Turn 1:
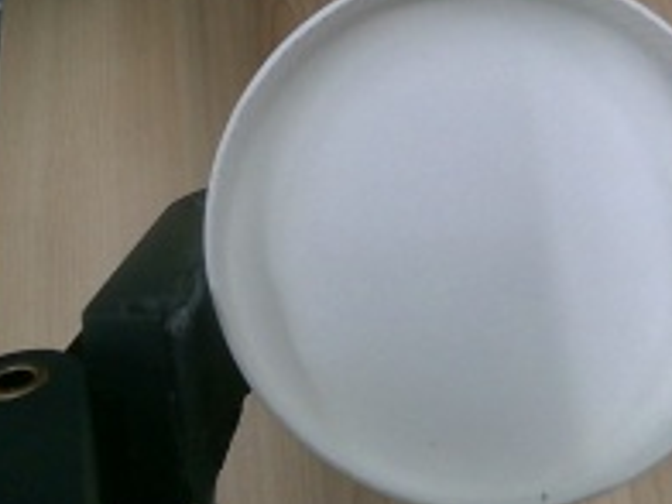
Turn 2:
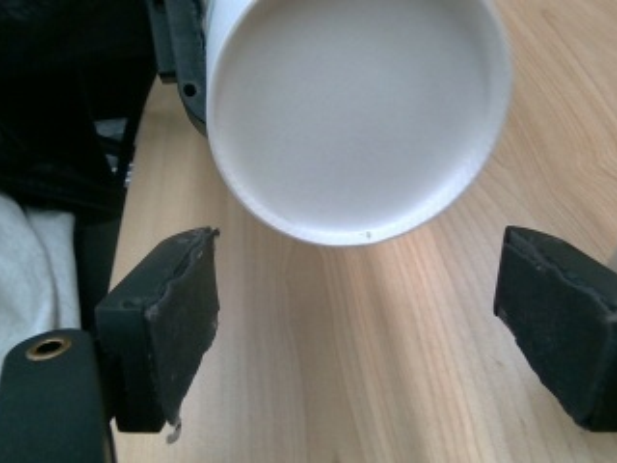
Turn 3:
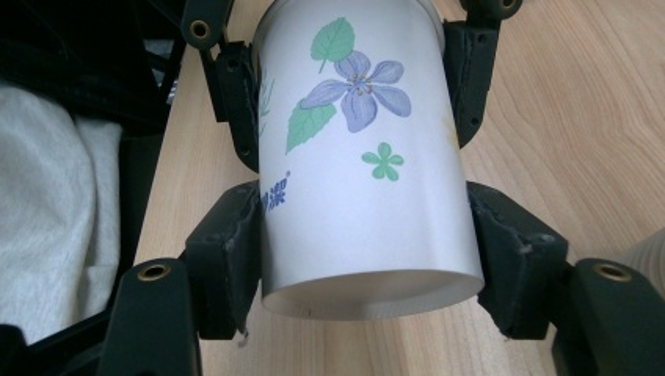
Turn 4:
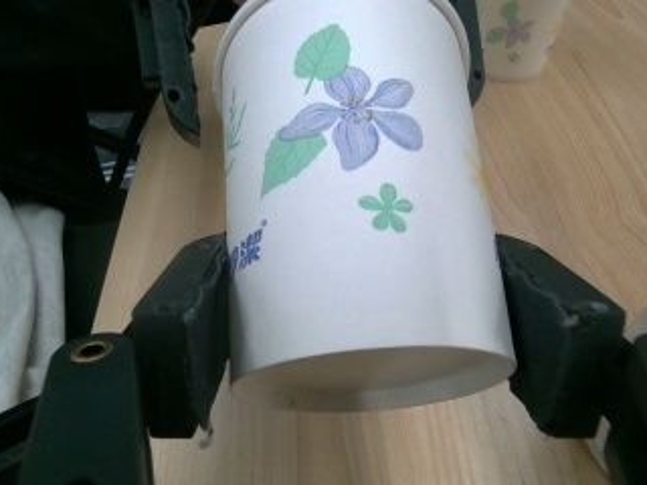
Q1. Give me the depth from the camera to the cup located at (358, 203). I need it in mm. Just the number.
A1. 70

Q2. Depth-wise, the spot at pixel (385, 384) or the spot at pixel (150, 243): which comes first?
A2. spot at pixel (385, 384)

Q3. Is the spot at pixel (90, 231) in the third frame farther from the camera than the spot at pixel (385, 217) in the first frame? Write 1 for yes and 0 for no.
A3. 1

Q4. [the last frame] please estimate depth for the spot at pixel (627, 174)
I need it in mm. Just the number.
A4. 262

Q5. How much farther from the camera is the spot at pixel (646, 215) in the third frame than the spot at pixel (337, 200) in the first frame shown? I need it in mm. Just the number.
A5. 97

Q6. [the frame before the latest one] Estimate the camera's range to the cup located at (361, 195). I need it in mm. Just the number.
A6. 66

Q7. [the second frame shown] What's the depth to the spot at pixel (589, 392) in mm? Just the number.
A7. 68

